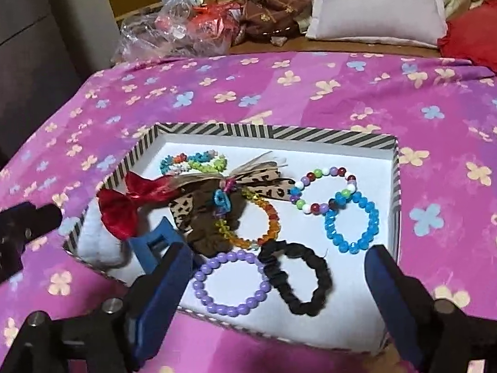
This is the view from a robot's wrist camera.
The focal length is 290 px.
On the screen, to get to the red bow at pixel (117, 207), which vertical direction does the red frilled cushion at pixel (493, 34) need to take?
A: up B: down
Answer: B
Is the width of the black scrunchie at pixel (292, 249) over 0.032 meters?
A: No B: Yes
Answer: B
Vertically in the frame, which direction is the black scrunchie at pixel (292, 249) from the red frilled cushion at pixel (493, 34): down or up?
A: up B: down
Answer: B
